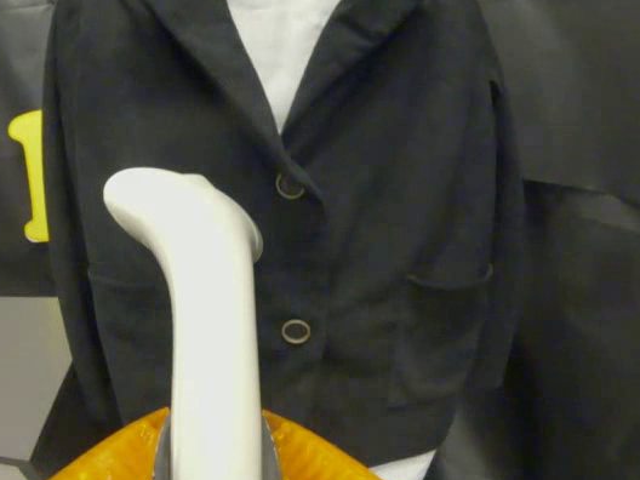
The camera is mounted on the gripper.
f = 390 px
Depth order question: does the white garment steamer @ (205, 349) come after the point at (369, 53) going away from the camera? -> No.
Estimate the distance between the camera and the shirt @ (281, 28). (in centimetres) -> 25.9
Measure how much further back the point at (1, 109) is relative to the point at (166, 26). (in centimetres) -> 33.3
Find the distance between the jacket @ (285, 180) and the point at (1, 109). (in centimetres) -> 70.0
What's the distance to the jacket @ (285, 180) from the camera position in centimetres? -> 26.4
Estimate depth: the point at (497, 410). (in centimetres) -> 70.1
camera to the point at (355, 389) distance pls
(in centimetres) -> 31.4
